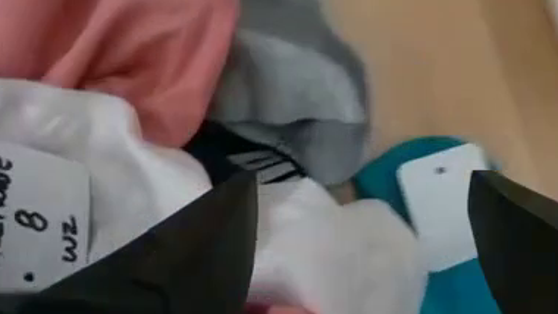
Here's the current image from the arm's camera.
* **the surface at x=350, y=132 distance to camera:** 20.2 centimeters.
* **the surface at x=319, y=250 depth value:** 13.8 centimeters.
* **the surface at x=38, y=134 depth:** 14.6 centimeters.
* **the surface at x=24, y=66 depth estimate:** 16.0 centimeters.
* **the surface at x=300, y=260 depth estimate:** 13.2 centimeters.
